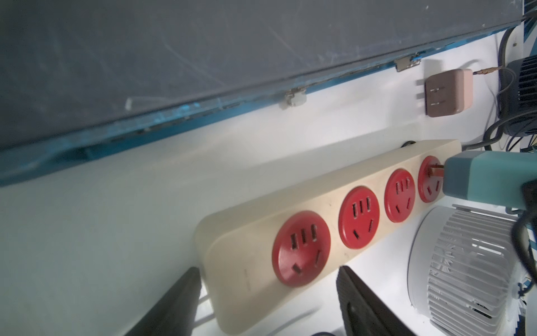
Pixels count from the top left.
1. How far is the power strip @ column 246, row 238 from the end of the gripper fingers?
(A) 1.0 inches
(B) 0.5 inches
A
